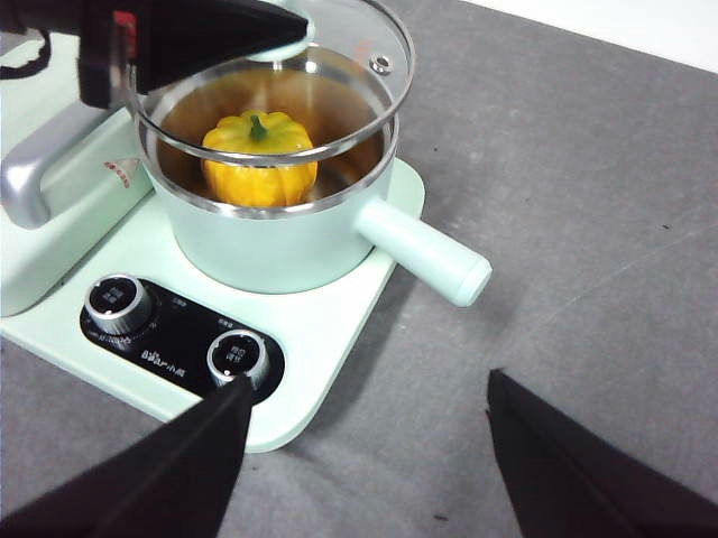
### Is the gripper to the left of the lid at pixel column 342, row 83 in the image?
no

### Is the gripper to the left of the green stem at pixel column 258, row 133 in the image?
no

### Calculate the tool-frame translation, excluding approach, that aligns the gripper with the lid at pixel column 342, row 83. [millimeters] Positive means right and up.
(-17, 64)

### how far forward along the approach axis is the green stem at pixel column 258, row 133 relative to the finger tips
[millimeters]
252

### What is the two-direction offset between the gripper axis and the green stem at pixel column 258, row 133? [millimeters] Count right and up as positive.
(-75, 32)

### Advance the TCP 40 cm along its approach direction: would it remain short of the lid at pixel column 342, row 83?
no

